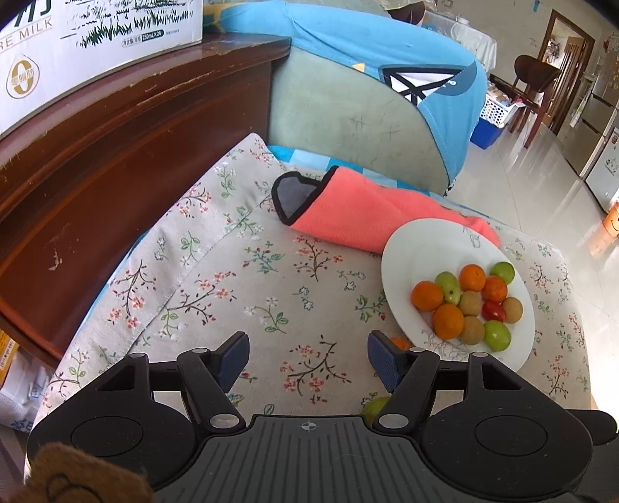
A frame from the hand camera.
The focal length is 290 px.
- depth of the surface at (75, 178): 0.15 m
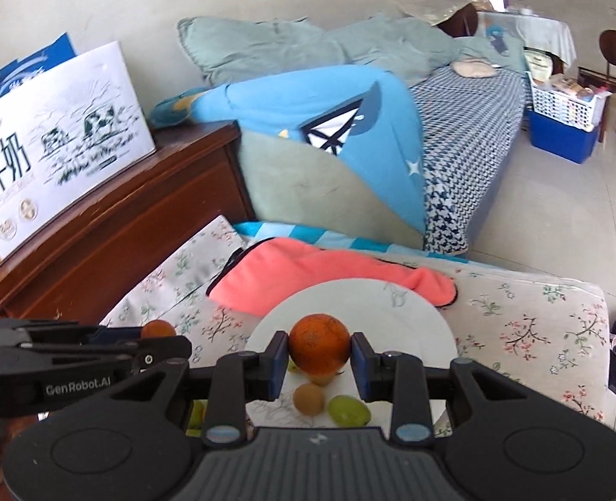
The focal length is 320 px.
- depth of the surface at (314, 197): 0.50 m
